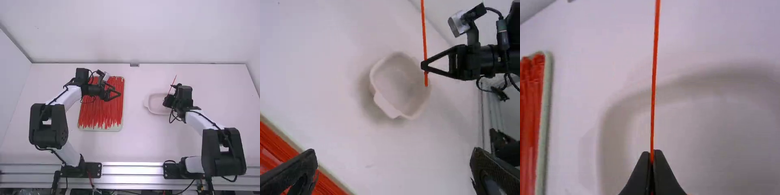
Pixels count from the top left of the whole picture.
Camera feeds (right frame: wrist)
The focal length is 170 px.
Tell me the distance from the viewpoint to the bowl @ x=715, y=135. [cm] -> About 17.1 cm
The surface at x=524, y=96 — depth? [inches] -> About 13.0 in
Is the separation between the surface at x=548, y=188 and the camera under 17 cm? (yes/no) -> No
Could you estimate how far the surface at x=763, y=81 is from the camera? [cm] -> About 14.7 cm
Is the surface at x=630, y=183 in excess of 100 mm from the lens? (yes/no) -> No
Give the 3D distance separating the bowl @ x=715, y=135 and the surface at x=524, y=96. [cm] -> About 35.4 cm
